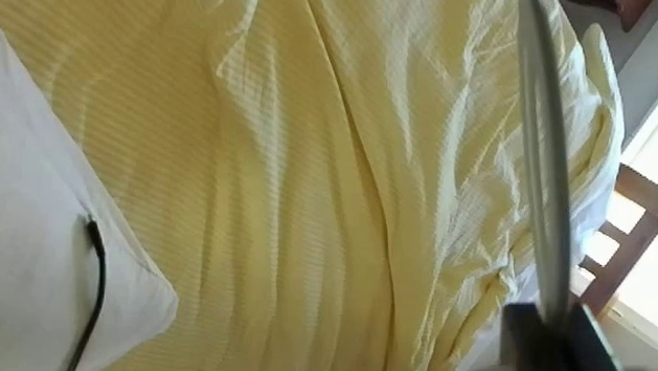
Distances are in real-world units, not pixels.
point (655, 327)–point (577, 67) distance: 990 millimeters.
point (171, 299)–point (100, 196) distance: 128 millimeters.
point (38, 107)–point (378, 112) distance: 466 millimeters.
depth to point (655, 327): 1970 millimeters.
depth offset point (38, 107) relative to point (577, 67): -738 millimeters.
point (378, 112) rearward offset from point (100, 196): 313 millimeters.
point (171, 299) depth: 720 millimeters.
